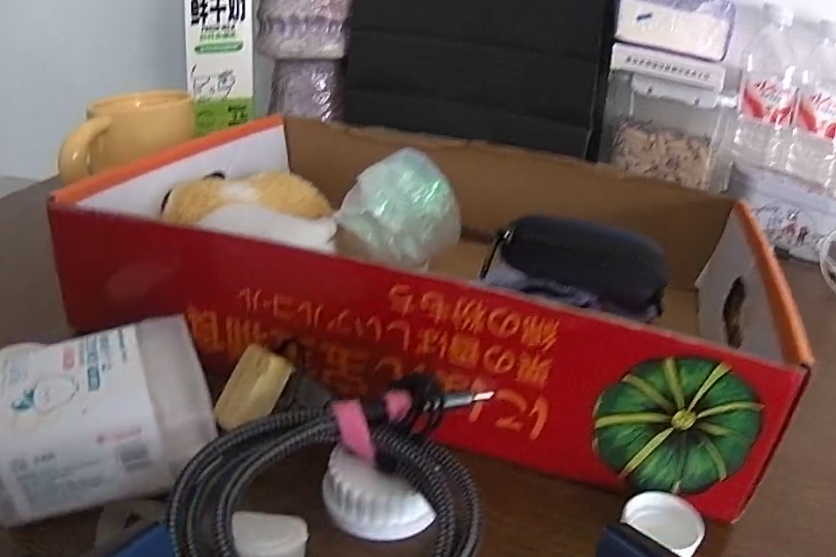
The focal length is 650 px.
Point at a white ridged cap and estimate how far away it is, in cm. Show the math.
Location: (367, 502)
Edge pixels: (324, 478), (421, 531)
Size in pixels = √((421 − 324)² + (531 − 478)²) = 111 px
Real size ≈ 3.6 cm
Depth = focal length × real size ÷ size in pixels = 650 × 3.6 ÷ 111 = 21.1 cm
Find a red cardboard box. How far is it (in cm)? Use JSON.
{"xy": [683, 403], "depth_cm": 20.1}
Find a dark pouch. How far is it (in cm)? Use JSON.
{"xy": [620, 265], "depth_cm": 24.2}
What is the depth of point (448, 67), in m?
0.58
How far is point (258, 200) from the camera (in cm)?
33.0
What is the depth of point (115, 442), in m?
0.19
